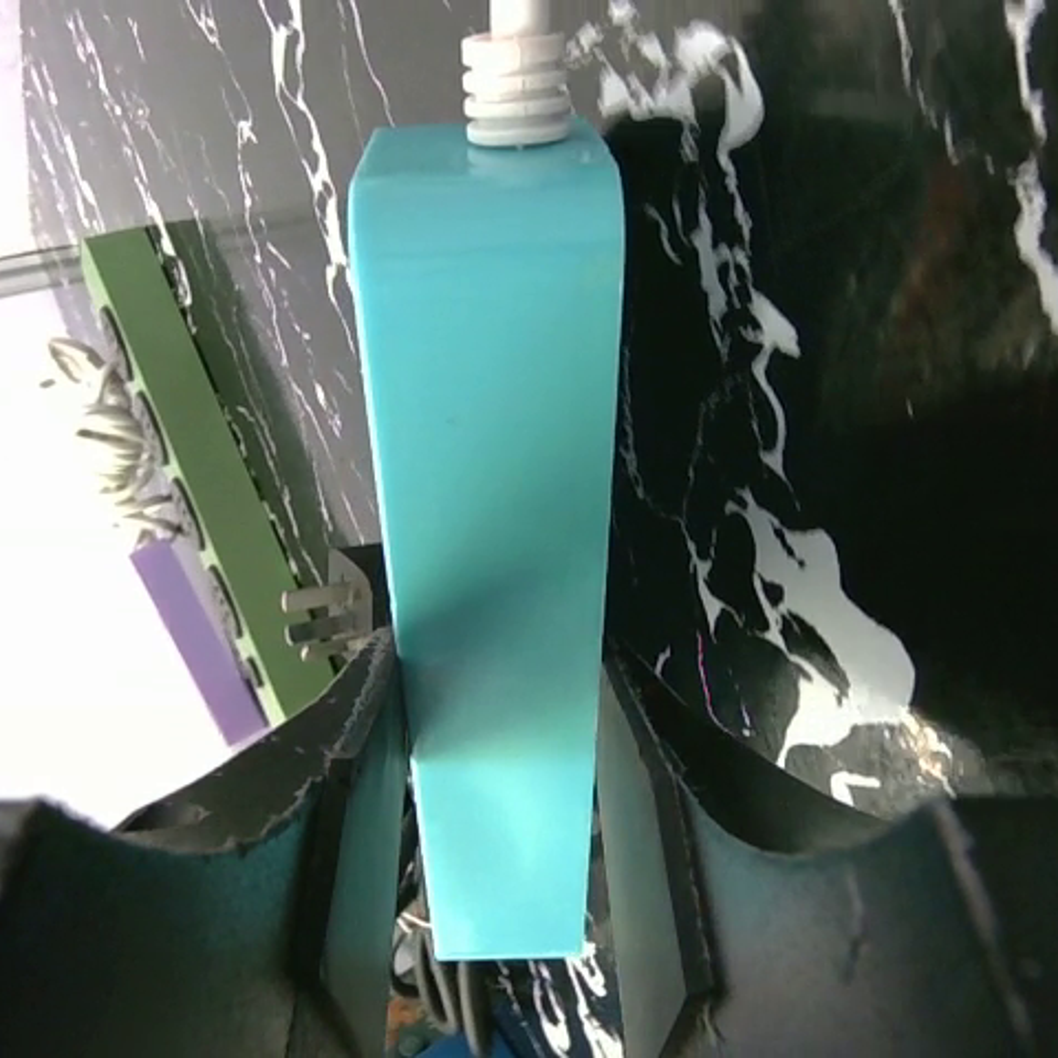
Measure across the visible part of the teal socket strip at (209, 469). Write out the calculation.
Real span ≈ 3.6 cm
Edges: (170, 486), (242, 456)
Span in pixels = sqrt((242 - 170)^2 + (486 - 456)^2) = 78 px
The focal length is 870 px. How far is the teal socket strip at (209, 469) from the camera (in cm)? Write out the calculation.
Depth = focal length * real span / span in pixels = 870 * 3.6 / 78 = 40.2 cm
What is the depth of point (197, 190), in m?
0.319
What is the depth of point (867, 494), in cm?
11.3
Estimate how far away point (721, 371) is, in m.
0.128
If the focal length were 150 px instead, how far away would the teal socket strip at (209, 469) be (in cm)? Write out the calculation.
Depth = focal length * real span / span in pixels = 150 * 3.6 / 78 = 6.9 cm
